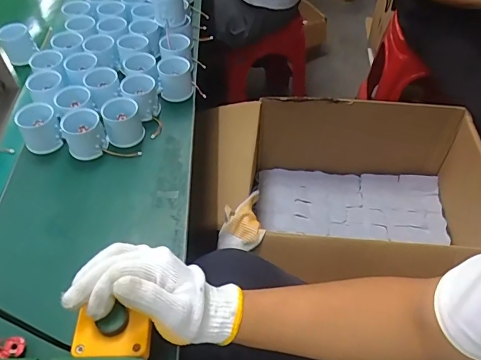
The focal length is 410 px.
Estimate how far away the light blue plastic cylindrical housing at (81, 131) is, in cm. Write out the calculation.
Edges: (75, 109), (92, 160)
Real span ≈ 7.6 cm
Span in the image = √((92 - 75)² + (160 - 109)²) = 54 px
Distance = focal length · real span / span in the image = 410 · 7.6 / 54 = 57.7 cm
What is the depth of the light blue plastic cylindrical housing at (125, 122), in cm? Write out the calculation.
Edges: (116, 97), (130, 147)
Real span ≈ 7.6 cm
Span in the image = √((130 - 116)² + (147 - 97)²) = 52 px
Distance = focal length · real span / span in the image = 410 · 7.6 / 52 = 59.9 cm
